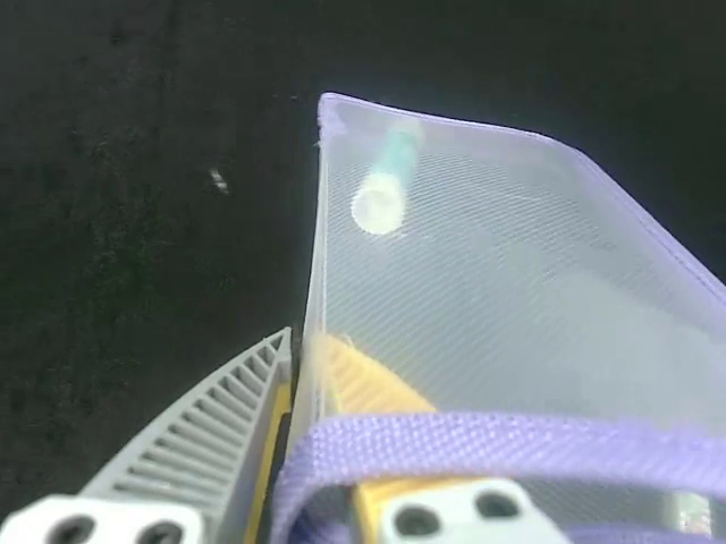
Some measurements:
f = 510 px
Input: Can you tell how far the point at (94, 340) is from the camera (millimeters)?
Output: roughly 242mm
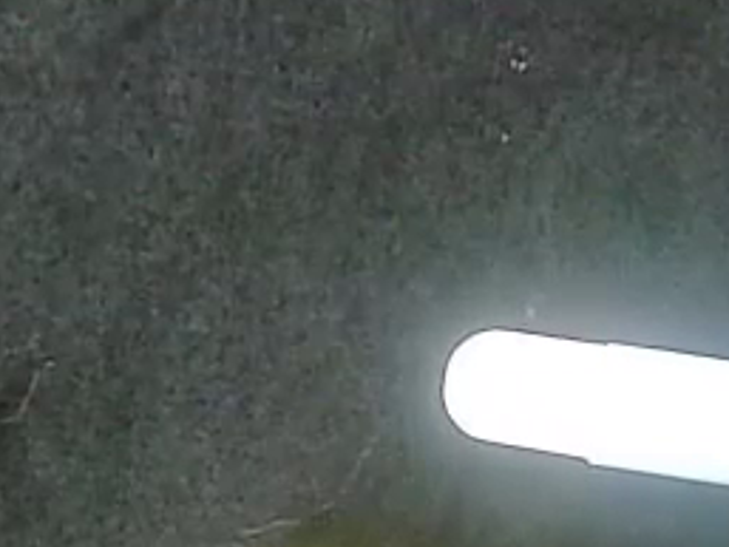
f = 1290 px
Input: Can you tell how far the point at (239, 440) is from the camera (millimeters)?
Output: roughly 143mm
